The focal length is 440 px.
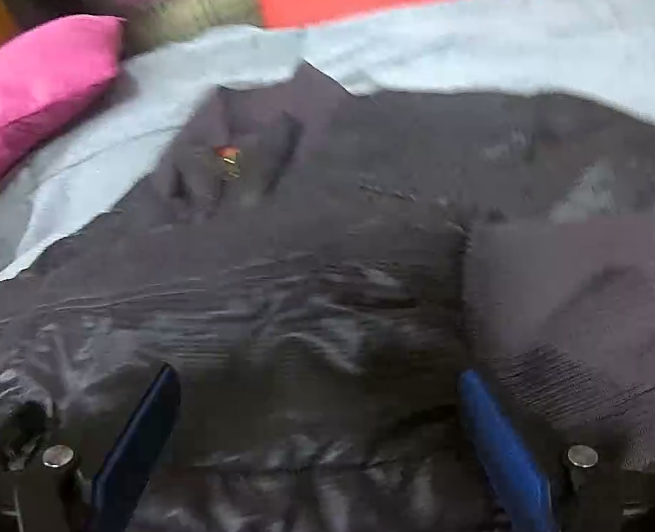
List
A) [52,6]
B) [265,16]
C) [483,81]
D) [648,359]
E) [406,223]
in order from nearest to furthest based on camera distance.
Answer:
[648,359]
[406,223]
[483,81]
[265,16]
[52,6]

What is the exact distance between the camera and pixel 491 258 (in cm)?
16.2

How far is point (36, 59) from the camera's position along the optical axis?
342 mm

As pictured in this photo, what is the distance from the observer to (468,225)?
0.584 ft

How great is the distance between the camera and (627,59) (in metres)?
0.241

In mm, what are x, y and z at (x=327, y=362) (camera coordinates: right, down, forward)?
(0, 36, 159)

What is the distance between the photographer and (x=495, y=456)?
0.088m

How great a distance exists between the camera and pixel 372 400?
14.1 cm

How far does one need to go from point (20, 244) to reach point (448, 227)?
472 millimetres

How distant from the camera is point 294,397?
0.502 feet

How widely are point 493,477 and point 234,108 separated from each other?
0.333 m

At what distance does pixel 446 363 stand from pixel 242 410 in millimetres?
77

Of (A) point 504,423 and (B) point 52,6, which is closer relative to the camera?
(A) point 504,423

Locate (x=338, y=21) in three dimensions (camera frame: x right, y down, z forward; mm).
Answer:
(13, -257, 407)

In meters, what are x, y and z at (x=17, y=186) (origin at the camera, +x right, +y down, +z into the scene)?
(-0.368, -0.091, 0.416)

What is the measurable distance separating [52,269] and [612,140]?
39.4 cm

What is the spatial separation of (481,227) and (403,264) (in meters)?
0.036

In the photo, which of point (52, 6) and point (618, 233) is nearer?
point (618, 233)

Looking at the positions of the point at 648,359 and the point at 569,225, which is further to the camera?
the point at 569,225

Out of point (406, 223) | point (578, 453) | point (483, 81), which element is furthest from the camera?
point (483, 81)

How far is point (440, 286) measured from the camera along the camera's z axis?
163 mm

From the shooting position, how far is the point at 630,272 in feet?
0.413

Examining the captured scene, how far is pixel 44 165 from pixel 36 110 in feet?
0.282
